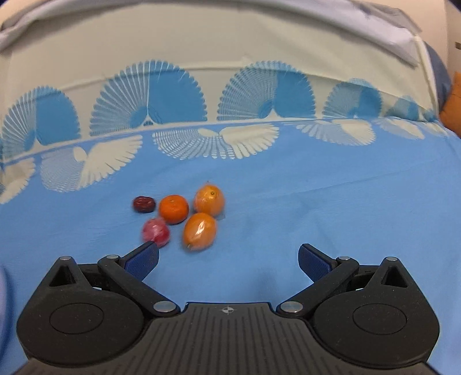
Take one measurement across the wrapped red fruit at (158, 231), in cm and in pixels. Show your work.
Actual span: about 3.2 cm
Endpoints: (143, 225), (170, 236)
Apparent span = sqrt((170 - 143)^2 + (236 - 225)^2) = 29 px
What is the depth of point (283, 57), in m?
0.452
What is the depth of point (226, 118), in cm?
48.8
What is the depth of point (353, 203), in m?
0.266
